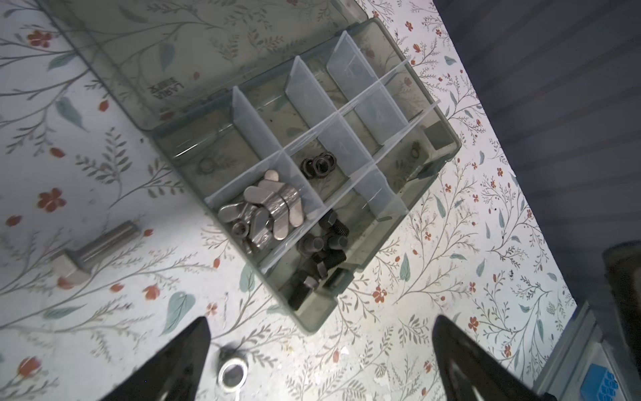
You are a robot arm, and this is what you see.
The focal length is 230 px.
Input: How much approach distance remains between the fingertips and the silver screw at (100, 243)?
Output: Along the tool axis, the silver screw at (100, 243) sits beyond the tool tip by 7.9 cm.
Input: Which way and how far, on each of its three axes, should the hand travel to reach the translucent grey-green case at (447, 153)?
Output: Measured from the fingertips in the gripper frame, the translucent grey-green case at (447, 153) lies 18.0 cm right, 0.3 cm up and 24.3 cm forward.
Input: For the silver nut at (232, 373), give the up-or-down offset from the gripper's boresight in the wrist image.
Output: In the wrist camera image, the vertical offset of the silver nut at (232, 373) from the gripper's pointing line is 12.5 cm down.
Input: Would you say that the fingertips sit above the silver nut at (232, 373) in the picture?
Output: Yes.
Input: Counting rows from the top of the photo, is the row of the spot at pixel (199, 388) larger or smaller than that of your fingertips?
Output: The row number is larger for the spot at pixel (199, 388).
